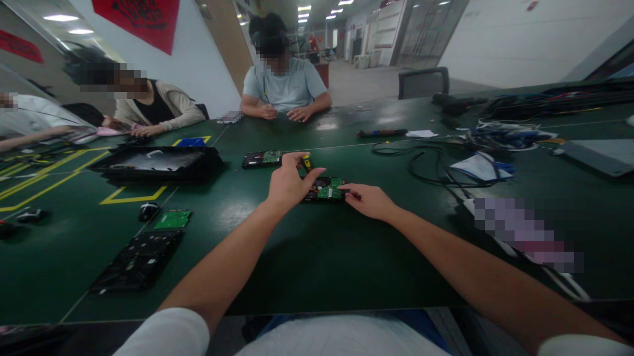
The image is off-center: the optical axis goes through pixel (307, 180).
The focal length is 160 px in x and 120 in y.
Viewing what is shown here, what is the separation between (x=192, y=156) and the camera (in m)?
0.547

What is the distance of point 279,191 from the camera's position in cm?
27.4

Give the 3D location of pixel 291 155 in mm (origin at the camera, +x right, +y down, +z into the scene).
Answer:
(-28, -59, 283)

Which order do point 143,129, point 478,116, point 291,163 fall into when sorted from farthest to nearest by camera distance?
point 143,129
point 478,116
point 291,163

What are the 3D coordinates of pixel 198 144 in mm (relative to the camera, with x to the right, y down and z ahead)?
(-478, -210, 695)

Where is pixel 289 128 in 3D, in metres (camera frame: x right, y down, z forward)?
(-0.098, -0.388, 0.882)

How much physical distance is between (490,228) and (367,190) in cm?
25.3

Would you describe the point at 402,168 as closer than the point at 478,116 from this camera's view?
Yes

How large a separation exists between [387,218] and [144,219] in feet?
1.985

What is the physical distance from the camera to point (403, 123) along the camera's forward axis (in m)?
0.740

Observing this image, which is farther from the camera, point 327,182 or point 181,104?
point 181,104

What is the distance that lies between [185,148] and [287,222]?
1.819ft

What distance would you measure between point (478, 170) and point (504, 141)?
148mm

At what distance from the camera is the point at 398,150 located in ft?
1.854

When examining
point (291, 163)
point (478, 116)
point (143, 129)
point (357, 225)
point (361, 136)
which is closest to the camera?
point (291, 163)

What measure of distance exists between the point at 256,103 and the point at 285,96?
0.203 meters

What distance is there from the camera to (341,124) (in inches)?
31.59

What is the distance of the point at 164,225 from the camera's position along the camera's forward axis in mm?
396

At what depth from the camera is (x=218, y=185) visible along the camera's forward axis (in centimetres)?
52.2

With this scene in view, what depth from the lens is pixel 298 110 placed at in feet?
2.734

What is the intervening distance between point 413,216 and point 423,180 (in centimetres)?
20.6

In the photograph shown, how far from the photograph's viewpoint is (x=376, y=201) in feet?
1.107

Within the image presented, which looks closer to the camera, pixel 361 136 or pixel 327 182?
pixel 327 182
